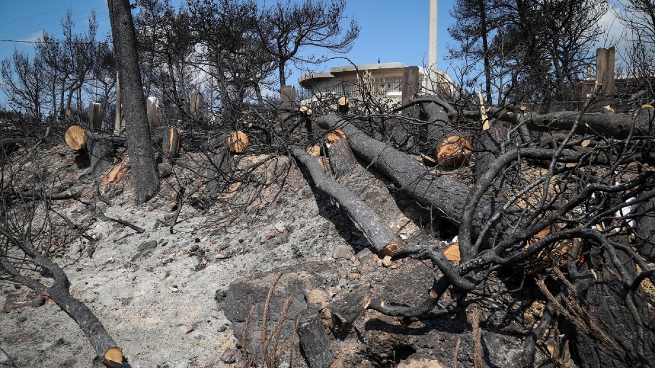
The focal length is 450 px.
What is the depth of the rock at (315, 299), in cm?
335.0
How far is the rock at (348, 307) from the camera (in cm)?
311.7
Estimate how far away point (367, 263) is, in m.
3.636
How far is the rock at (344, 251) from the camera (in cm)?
394.9
